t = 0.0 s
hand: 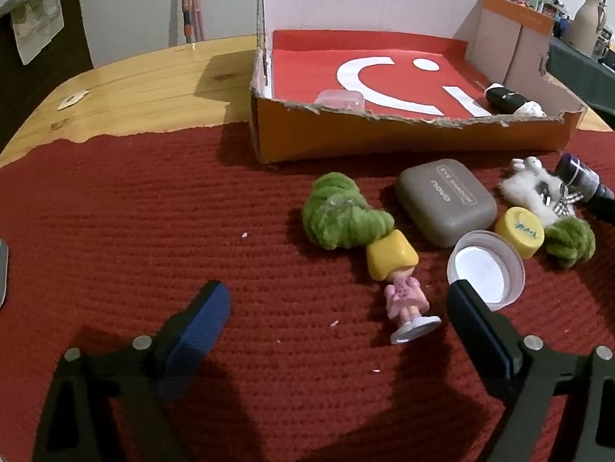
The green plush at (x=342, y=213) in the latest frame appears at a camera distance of 12.3 centimeters.
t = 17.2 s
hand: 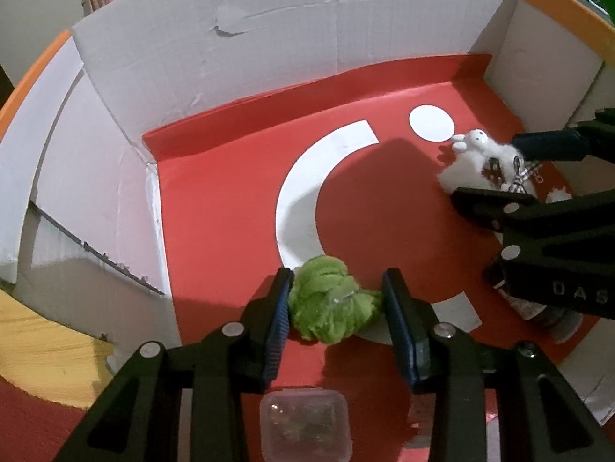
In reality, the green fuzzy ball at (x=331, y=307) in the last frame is 3.3 centimeters wide.
